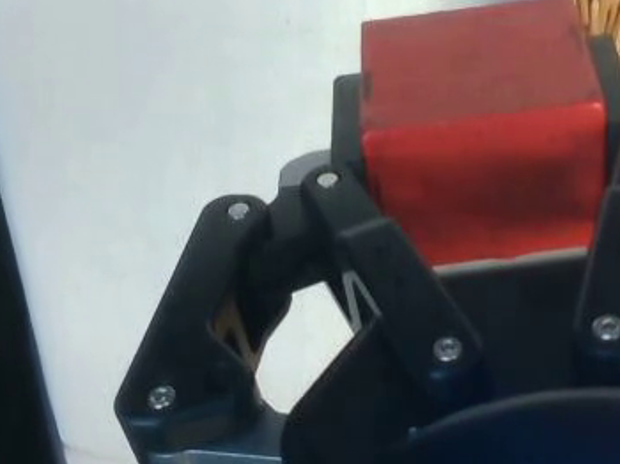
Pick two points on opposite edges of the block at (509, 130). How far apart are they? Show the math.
True size ≈ 4.1 cm
Endpoints: (361, 150), (605, 118)
Size in the image = √((605 - 361)² + (150 - 118)²) = 246 px
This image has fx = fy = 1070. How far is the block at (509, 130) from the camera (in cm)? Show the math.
Depth = focal length · true size / size in the image = 1070 · 4.1 / 246 = 17.8 cm
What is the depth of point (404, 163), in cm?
18.7
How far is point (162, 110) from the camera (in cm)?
48.4
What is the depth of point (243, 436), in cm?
15.3
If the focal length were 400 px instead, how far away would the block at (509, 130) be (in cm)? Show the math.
Depth = focal length · true size / size in the image = 400 · 4.1 / 246 = 6.7 cm
